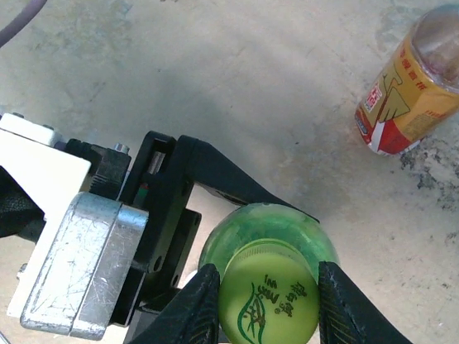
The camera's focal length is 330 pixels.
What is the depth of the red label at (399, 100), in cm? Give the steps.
Actual span ≈ 5.7 cm
Edges: (375, 80), (431, 128)
Apparent span = √((431 - 375)² + (128 - 80)²) = 74 px
Depth = focal length · actual span / apparent span = 330 · 5.7 / 74 = 25.4 cm
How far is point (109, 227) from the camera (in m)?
0.099
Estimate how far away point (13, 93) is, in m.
0.366
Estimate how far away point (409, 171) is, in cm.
32.4
